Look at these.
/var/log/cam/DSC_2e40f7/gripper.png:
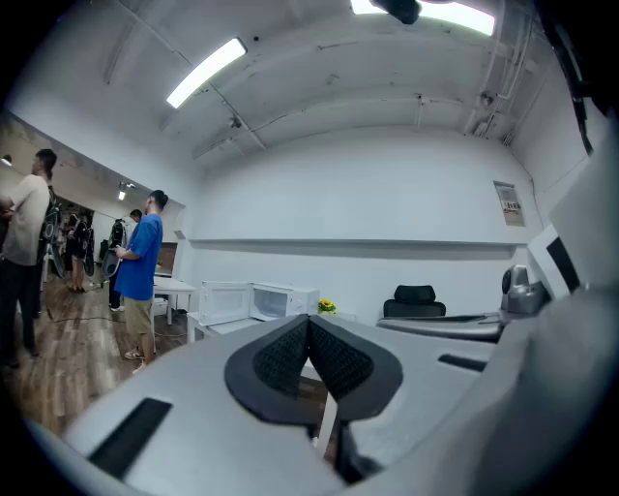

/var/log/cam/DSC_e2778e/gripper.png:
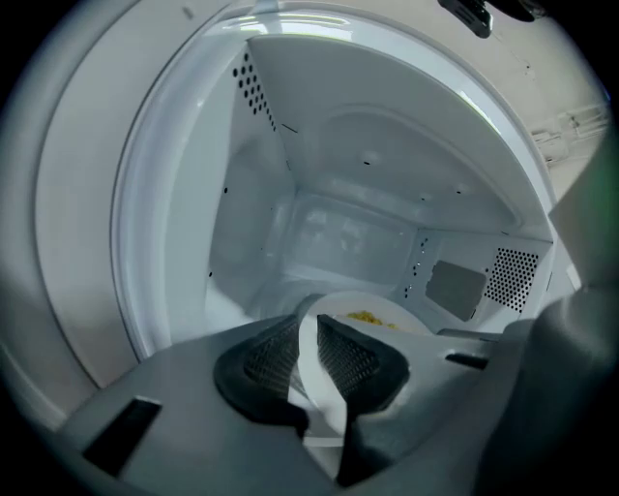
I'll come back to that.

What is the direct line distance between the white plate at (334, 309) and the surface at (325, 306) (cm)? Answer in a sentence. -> My estimate is 1 cm.
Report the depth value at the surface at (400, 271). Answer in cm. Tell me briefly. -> Roughly 30 cm from the viewpoint.
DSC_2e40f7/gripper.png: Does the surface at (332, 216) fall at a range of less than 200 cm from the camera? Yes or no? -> yes
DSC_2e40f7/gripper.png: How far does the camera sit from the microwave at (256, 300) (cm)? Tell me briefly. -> About 106 cm from the camera.
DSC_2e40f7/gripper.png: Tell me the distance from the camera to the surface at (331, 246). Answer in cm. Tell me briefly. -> About 162 cm.
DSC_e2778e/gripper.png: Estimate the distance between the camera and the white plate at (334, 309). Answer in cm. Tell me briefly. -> Approximately 13 cm.
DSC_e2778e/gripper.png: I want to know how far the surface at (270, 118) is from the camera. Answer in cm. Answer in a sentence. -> Its depth is about 7 cm.
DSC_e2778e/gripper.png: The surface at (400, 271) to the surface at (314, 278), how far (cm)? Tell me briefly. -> About 20 cm.
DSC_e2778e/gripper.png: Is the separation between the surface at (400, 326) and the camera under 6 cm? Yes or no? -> no
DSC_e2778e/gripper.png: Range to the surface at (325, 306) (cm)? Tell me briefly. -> Maybe 13 cm.
